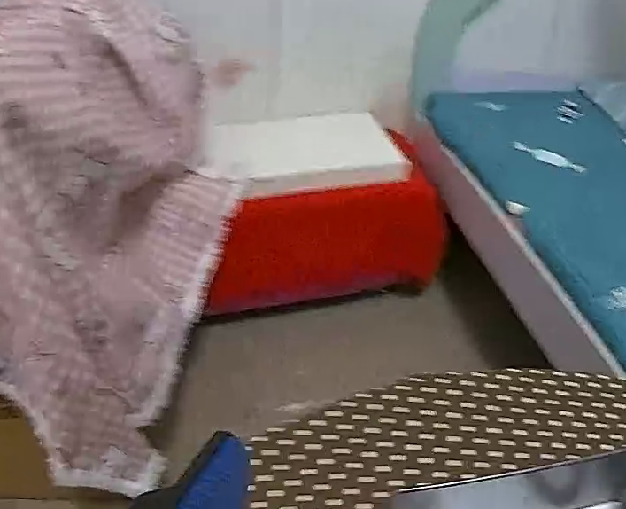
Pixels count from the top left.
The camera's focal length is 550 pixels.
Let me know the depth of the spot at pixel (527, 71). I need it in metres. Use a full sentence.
The spot at pixel (527, 71) has a depth from the camera of 1.44 meters.
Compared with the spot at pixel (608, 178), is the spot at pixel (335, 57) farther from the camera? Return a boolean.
true
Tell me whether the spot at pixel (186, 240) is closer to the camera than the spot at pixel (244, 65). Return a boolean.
true
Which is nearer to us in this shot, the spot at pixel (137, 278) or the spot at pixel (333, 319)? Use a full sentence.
Of the spot at pixel (137, 278) and the spot at pixel (333, 319), the lower depth value goes to the spot at pixel (137, 278).
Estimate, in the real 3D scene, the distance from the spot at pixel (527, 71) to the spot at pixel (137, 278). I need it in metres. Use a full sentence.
The distance of the spot at pixel (527, 71) from the spot at pixel (137, 278) is about 1.19 meters.
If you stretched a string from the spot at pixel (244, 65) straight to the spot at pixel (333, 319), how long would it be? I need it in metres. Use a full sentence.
The straight-line distance between the spot at pixel (244, 65) and the spot at pixel (333, 319) is 0.68 meters.
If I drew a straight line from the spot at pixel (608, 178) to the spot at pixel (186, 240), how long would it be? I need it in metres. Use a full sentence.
The estimated distance from the spot at pixel (186, 240) to the spot at pixel (608, 178) is 0.94 meters.
